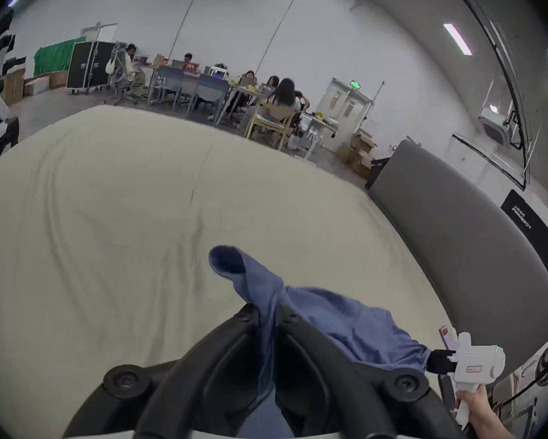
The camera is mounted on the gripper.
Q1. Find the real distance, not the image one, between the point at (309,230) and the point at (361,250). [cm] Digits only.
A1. 22.9

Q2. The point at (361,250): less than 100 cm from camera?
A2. yes

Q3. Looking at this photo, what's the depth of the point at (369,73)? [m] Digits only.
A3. 4.413

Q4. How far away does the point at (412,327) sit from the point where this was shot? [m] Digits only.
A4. 0.438

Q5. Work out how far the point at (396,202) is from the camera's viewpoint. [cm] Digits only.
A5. 107.7

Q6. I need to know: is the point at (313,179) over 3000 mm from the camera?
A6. no

